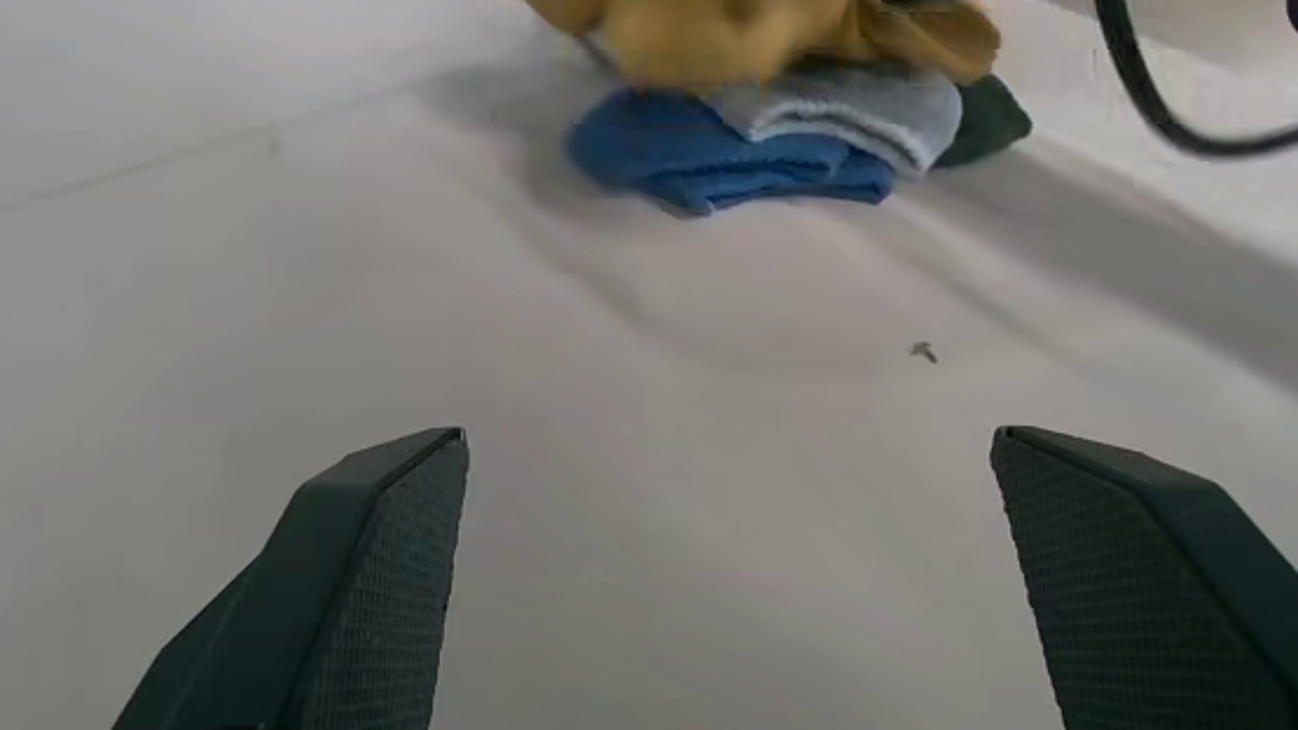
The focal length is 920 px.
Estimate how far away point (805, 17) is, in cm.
27.4
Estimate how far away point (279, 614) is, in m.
0.07
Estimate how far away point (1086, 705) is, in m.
0.08
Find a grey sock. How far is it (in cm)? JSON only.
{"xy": [847, 106], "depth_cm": 29.1}
